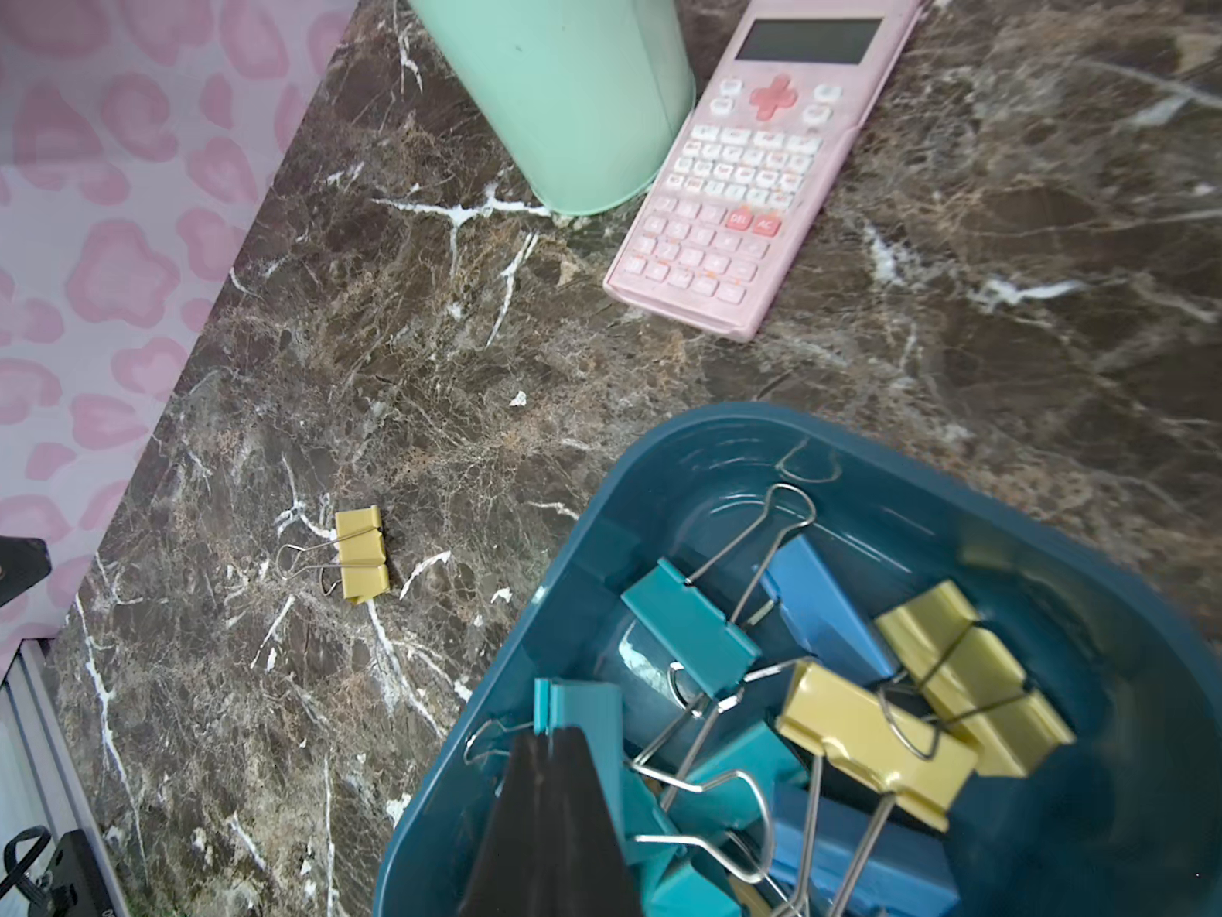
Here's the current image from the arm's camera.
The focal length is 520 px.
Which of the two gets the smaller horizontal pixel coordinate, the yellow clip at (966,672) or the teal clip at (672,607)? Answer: The teal clip
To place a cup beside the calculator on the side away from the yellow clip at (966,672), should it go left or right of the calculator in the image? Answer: Left
